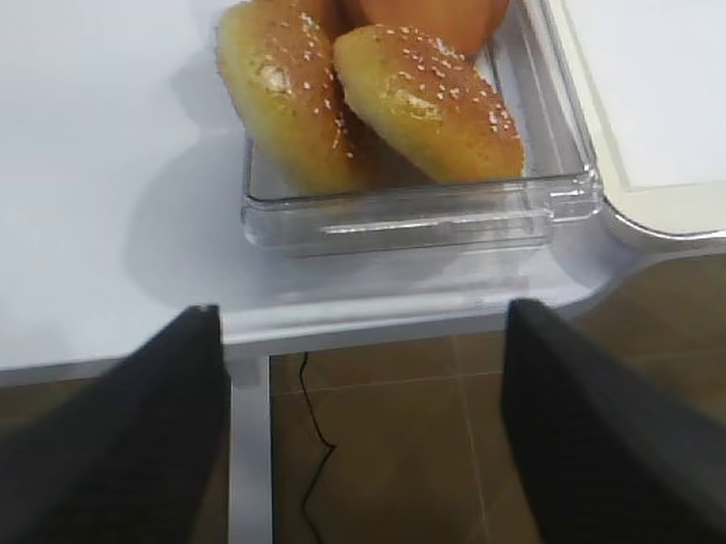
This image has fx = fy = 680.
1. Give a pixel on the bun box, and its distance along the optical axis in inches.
(416, 215), 10.2 inches
